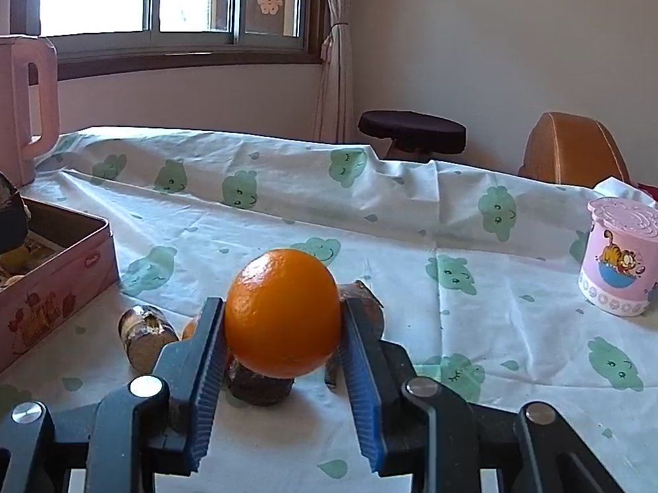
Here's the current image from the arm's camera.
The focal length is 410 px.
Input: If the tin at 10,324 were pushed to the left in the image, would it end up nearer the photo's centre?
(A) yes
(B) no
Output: (B)
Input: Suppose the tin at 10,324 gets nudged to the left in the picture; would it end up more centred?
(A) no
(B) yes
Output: (A)
